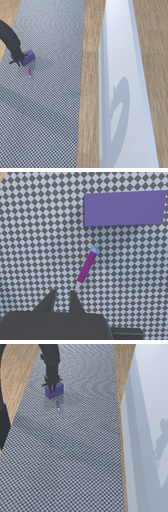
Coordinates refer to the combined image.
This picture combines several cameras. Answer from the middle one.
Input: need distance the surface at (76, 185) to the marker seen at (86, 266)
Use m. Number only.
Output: 0.134
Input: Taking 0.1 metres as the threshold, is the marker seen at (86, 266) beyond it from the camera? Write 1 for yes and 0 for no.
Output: 1
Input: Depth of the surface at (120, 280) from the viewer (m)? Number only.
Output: 0.263
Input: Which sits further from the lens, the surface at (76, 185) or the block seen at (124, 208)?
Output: surface at (76, 185)
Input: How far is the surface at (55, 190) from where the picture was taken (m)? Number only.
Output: 0.228
